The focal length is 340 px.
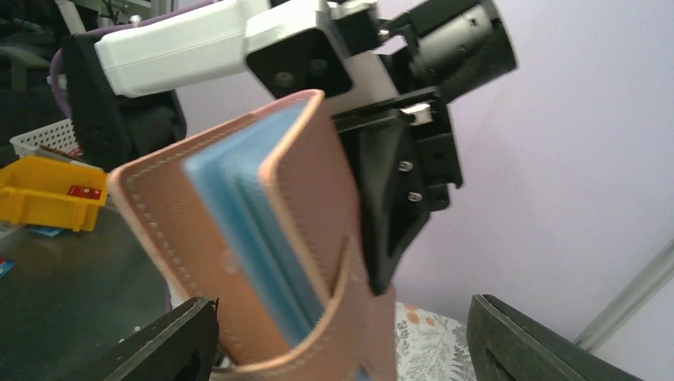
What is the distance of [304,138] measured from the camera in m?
0.09

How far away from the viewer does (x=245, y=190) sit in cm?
7.9

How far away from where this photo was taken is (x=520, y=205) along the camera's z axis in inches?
25.68

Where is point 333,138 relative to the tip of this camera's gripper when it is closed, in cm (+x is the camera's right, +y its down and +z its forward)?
(-0.4, -5.4, 3.0)

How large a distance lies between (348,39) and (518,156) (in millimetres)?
553

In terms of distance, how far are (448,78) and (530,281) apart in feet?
2.15

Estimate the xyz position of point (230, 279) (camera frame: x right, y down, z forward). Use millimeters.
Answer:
(-31, 25, 100)

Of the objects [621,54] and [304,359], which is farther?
[621,54]

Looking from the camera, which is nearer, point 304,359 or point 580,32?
point 304,359

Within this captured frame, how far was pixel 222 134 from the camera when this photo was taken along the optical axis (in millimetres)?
105

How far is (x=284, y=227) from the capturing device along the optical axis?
3.08 inches

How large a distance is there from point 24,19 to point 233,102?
2.77m

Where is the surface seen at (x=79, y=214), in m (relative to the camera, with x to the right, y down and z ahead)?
(-0.490, 0.040, 0.638)

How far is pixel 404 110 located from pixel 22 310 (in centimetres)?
64.4

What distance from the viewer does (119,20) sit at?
0.74m

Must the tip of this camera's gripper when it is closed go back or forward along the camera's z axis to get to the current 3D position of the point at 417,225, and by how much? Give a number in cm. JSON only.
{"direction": "forward", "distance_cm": 8.8}

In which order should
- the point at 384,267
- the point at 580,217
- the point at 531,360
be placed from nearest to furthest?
the point at 531,360
the point at 384,267
the point at 580,217

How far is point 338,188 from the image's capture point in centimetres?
12.1

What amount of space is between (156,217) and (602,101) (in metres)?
0.68

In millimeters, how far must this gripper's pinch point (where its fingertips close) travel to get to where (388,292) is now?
62

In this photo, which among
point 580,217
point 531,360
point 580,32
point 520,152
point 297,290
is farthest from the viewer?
point 580,217

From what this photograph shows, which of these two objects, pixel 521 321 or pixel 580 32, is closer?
pixel 521 321

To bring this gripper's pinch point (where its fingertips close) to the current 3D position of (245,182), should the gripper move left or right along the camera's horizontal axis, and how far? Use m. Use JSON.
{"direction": "left", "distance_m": 0.023}

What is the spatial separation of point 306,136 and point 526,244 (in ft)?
2.36

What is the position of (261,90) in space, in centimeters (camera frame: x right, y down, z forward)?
(-14.4, -19.3, 63.5)

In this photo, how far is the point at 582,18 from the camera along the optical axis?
19.71 inches

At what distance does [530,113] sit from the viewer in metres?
0.57
